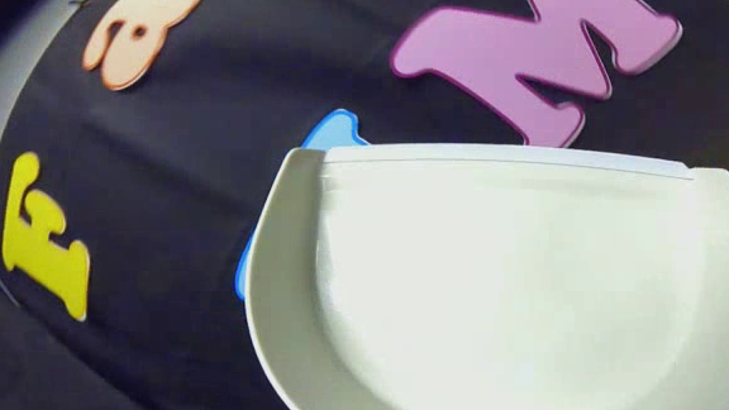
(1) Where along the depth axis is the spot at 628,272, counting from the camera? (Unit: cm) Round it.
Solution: Around 13cm.
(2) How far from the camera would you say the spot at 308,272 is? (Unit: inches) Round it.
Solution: Looks like 7in.
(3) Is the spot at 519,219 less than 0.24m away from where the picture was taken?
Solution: Yep
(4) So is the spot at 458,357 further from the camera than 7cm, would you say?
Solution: Yep
